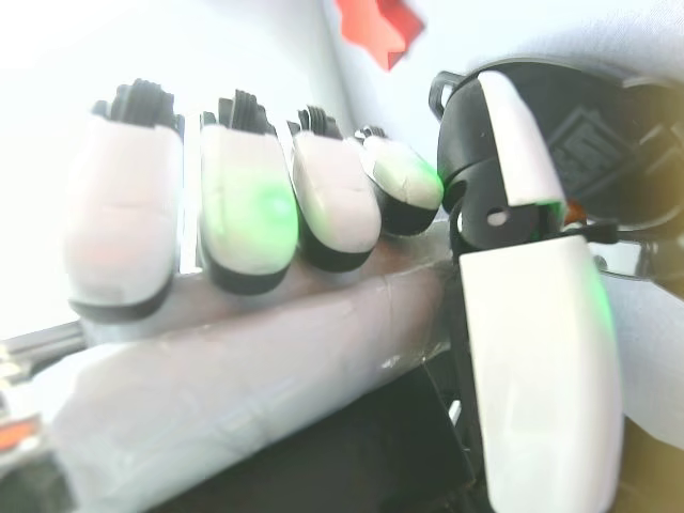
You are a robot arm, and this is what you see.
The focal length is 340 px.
Could you estimate how much farther the spot at (654, 224) is from the camera than the spot at (594, 35)? (in centimetres) -> Depth difference is 2.2 cm.
